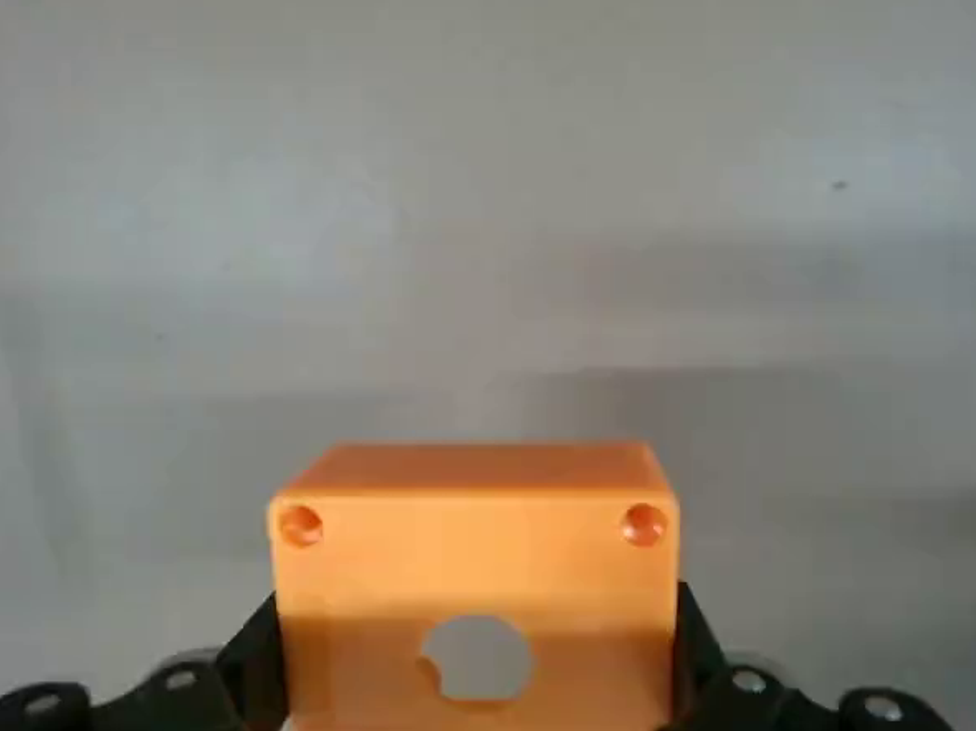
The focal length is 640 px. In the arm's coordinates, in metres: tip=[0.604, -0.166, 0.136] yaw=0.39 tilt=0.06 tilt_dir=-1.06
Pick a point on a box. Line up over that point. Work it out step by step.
Box: pixel (475, 576)
Going straight down, the gripper lands at: (508, 441)
Offset right in the picture: about 0.001 m
Offset up in the picture: about 0.022 m (measured parallel to the ground, though from here the point appears below the landing spot)
Picture right, in the arm's axes = (cos(yaw), sin(yaw)) = (cos(0.39), sin(0.39)) = (0.925, 0.380)
Picture up, in the arm's axes = (-sin(yaw), cos(yaw)) = (-0.380, 0.925)
Move = offset right * picture right + offset up * picture up = 0.001 * (0.925, 0.380) + 0.022 * (-0.380, 0.925) = (-0.007, 0.021) m
New position = tip + move = (0.604, -0.166) + (-0.007, 0.021) = (0.597, -0.145) m
Distance to move = sqrt((-0.007)^2 + 0.021^2) = 0.022 m
Lined up before the move (within 0.02 m)? 0.022 >= 0.02, so no
